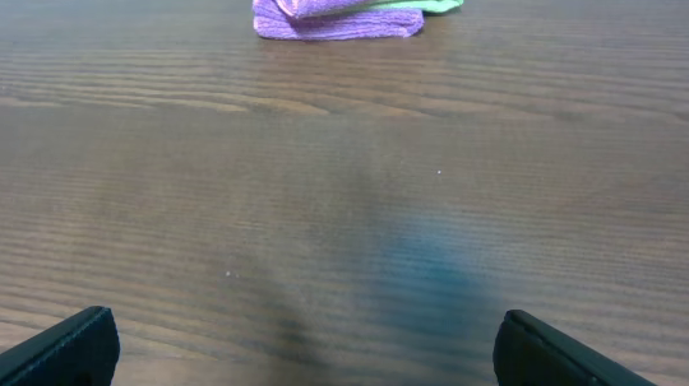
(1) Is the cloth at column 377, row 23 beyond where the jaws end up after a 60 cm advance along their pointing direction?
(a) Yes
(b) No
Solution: b
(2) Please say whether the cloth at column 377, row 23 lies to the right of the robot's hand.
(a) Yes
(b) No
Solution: a
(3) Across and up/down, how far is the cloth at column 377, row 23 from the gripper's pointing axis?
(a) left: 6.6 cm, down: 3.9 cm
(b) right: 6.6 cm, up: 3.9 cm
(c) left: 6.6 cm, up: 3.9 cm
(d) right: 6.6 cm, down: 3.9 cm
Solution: b
